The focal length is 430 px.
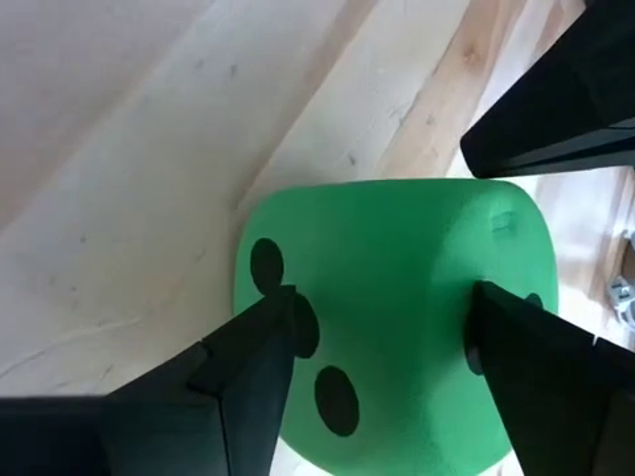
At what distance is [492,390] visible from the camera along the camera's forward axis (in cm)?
9.7

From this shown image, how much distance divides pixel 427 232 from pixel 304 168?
0.229 feet

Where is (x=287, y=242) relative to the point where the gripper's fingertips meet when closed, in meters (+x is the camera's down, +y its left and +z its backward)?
(-0.017, 0.027, -0.008)

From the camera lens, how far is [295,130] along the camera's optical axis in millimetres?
149

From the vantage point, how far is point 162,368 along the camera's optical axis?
0.067 m

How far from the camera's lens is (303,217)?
11.4 cm

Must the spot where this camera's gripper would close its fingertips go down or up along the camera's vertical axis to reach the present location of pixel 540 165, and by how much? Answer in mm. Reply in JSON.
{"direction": "up", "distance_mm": 37}

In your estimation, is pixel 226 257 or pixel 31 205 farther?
pixel 226 257

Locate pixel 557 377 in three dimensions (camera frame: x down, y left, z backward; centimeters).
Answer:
(2.4, -4.1, -7.1)

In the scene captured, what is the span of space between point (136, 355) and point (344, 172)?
9.3cm

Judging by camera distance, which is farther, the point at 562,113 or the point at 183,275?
the point at 183,275

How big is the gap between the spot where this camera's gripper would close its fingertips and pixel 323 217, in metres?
0.029

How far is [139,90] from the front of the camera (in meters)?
0.117

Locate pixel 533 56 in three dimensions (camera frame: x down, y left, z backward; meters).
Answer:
(-0.112, -0.133, -0.254)

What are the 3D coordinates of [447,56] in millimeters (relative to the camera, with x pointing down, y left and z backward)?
(-86, -62, -199)

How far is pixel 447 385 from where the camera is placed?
9.3 centimetres

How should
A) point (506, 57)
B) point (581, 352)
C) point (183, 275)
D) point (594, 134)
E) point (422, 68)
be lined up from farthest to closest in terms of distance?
point (506, 57)
point (422, 68)
point (183, 275)
point (594, 134)
point (581, 352)

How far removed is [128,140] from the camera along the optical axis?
11.7 centimetres

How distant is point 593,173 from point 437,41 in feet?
0.712

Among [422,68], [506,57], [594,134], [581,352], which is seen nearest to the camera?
[581,352]

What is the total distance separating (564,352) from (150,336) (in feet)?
0.340

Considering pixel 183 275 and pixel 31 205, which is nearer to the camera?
pixel 31 205

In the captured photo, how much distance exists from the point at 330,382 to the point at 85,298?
2.56 inches

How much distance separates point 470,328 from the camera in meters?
0.097

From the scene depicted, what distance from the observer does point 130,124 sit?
117 mm

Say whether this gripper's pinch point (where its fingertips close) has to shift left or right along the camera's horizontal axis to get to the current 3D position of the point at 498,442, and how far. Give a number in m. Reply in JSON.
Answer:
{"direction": "right", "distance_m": 0.026}

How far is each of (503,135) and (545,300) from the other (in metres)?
0.050
